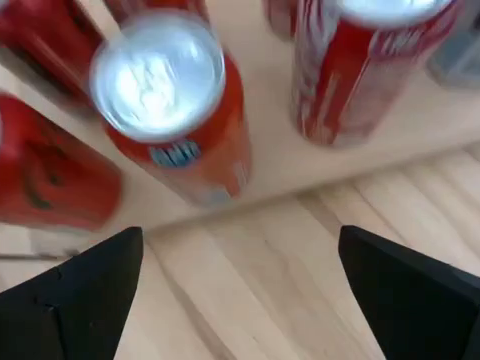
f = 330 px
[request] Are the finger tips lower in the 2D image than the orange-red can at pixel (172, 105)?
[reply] Yes.
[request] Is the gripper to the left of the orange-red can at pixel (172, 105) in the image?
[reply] No.
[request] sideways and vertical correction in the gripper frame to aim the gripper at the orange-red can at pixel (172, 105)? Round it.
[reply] 3 centimeters to the left, 4 centimeters up.
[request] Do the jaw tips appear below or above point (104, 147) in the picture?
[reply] Below.
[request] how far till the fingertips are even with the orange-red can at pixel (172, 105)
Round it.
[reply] About 4 centimeters.
